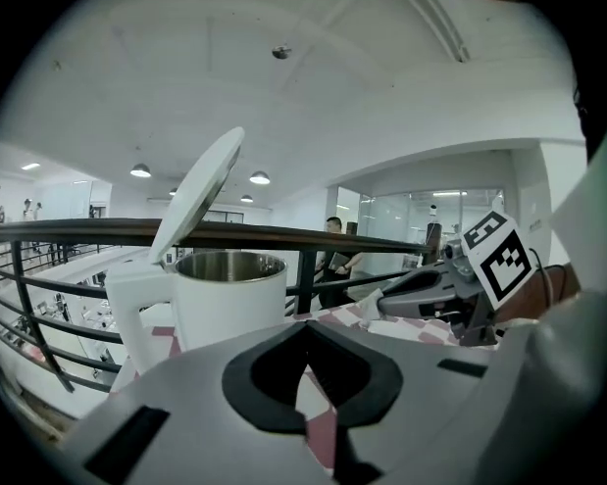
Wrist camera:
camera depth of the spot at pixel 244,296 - 0.1 meters
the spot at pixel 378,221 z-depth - 4.1 meters
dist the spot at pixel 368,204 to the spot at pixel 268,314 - 4.8 meters
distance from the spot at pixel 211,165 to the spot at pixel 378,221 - 4.7 meters
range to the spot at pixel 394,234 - 3.7 meters
